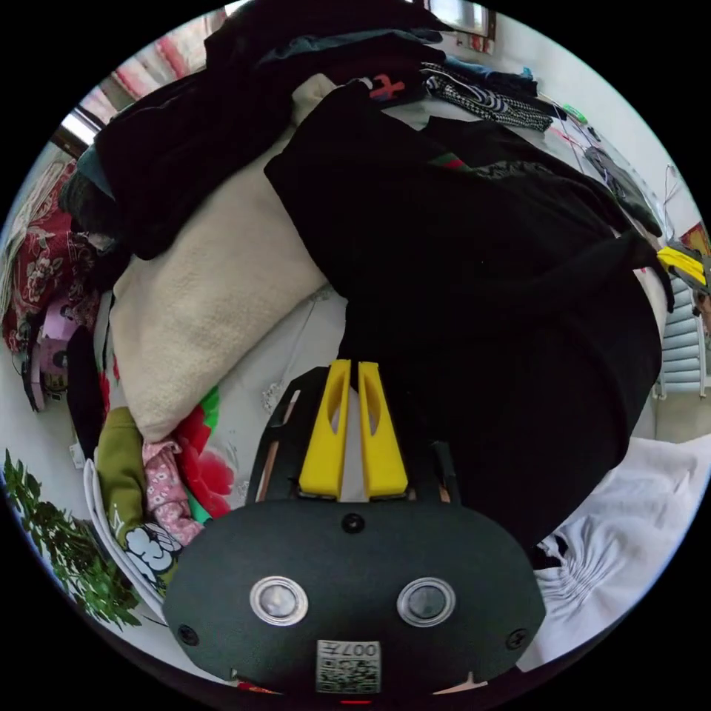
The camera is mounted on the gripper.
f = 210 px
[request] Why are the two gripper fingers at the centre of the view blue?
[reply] They are yellow, not blue.
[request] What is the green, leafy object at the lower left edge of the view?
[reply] A plant.
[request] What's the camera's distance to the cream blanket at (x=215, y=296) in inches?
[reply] approx. 7.7in
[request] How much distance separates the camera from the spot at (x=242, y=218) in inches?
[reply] approx. 7.9in
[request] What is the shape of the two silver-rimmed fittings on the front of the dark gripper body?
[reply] Circular.
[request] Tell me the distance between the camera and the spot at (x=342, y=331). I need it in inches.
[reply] approx. 8.4in
